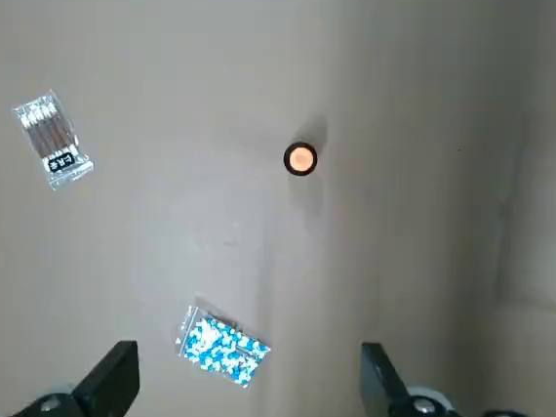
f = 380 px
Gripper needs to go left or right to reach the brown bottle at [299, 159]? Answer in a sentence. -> To grasp the brown bottle at [299, 159], the jaws have to slide right.
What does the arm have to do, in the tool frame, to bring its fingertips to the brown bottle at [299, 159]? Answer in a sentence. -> Using the gripper's own axes, the move from the fingertips to the brown bottle at [299, 159] is 38 mm right, 92 mm up and 333 mm forward.
